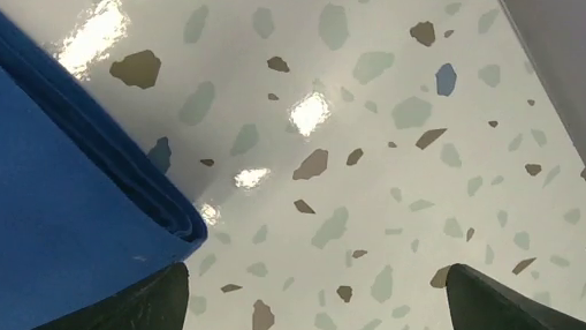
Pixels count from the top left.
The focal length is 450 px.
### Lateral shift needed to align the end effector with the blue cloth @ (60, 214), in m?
left 0.11

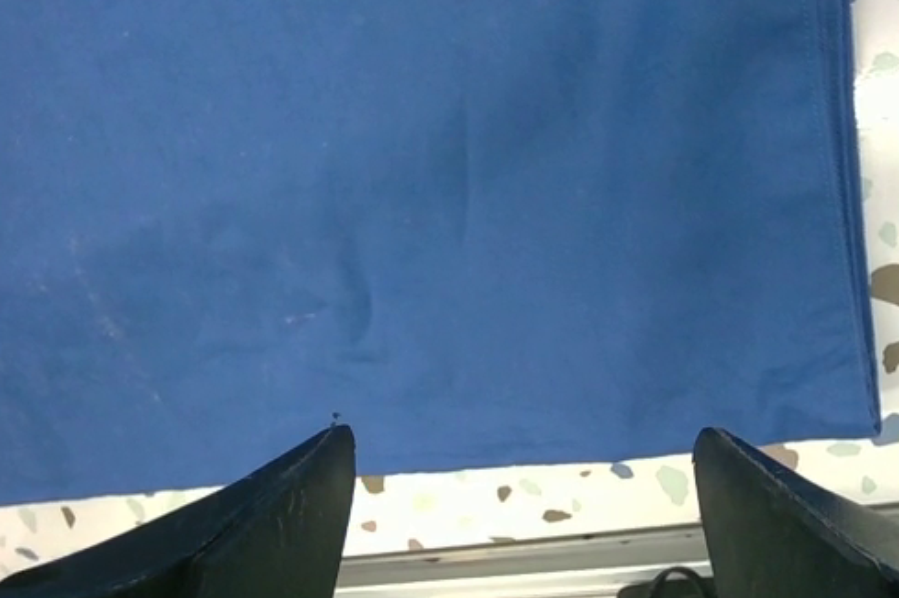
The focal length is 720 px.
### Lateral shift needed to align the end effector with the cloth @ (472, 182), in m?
left 0.02

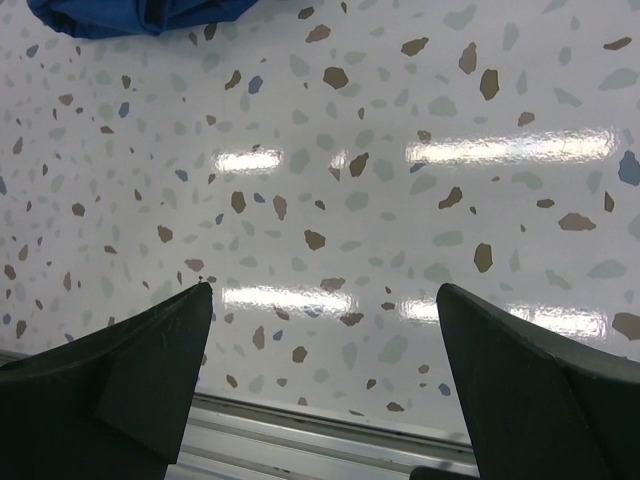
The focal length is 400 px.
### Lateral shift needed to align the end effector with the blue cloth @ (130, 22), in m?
left 0.14

